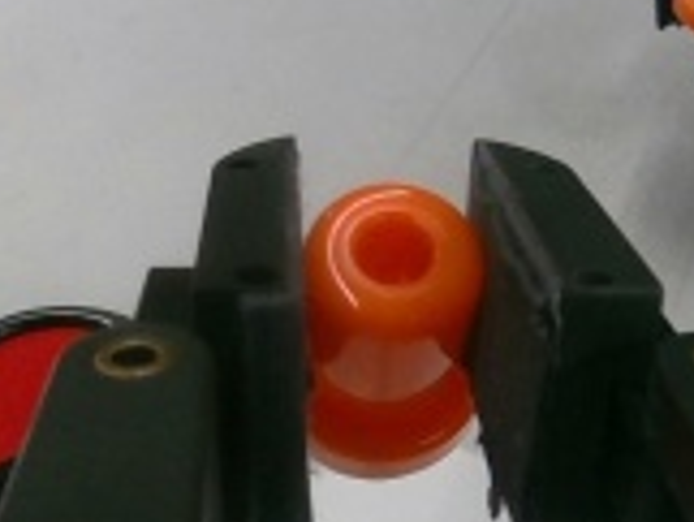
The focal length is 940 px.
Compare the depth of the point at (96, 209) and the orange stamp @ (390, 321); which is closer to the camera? orange stamp @ (390, 321)
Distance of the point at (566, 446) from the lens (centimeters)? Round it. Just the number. 8
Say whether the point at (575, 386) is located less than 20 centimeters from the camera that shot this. Yes.
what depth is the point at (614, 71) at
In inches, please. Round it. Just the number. 13
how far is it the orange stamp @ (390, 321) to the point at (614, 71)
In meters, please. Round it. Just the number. 0.27
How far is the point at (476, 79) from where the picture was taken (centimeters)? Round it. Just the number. 33
